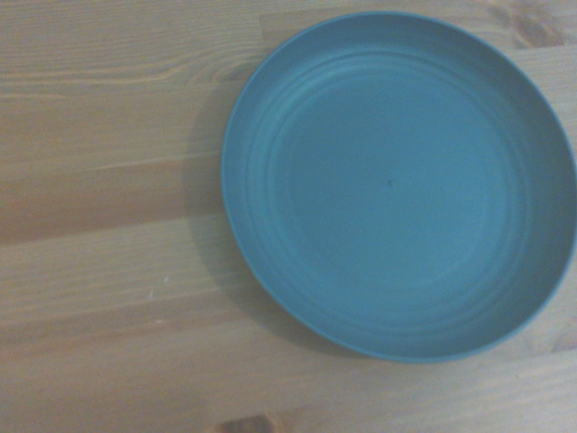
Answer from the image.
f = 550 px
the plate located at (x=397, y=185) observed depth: 31.0 cm
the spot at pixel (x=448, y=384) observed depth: 28.6 cm
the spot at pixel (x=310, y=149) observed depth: 31.2 cm
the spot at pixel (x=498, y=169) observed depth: 32.0 cm
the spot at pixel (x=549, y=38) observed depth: 36.4 cm
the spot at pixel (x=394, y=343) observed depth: 27.6 cm
